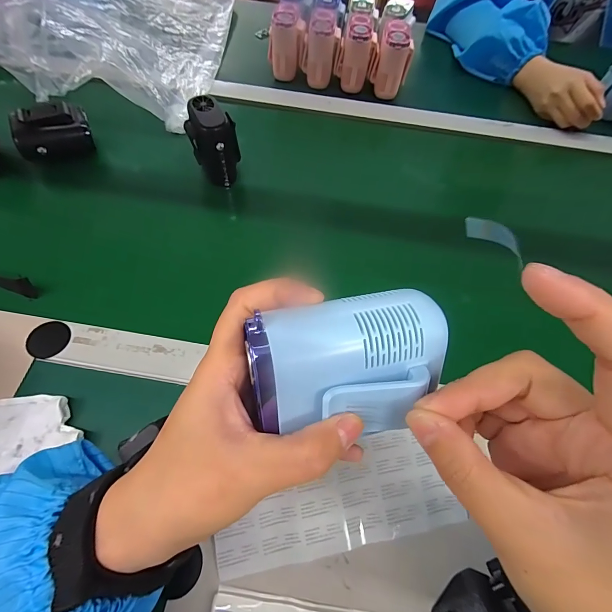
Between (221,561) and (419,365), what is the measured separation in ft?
0.73

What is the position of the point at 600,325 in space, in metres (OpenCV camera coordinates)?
(0.083, 0.005, 0.096)

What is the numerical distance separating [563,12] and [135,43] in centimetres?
86.4

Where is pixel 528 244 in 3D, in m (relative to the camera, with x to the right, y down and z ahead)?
(0.645, -0.178, 0.991)

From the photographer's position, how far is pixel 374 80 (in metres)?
0.55

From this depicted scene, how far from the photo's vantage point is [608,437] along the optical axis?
10.1 cm

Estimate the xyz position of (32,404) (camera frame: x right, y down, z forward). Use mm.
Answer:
(-236, 85, 295)

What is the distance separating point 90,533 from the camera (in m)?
0.14

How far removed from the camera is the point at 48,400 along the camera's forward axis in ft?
0.97

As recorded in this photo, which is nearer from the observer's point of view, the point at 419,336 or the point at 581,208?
the point at 419,336

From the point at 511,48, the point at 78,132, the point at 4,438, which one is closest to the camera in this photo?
the point at 4,438

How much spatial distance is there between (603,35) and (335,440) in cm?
105.8

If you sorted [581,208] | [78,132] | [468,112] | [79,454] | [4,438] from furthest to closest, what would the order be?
[581,208] → [468,112] → [78,132] → [4,438] → [79,454]

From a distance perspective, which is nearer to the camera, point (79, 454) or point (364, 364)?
point (364, 364)

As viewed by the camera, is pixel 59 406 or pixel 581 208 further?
pixel 581 208

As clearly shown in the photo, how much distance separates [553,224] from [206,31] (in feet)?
3.09

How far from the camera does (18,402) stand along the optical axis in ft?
0.97

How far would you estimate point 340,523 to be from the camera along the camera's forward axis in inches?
10.31

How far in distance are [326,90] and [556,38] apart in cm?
60.9

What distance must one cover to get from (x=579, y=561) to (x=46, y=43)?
69.1 cm

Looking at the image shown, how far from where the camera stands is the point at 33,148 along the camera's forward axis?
1.414ft

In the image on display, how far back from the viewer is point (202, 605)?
0.787 feet

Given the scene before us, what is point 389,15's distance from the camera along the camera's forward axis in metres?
0.54
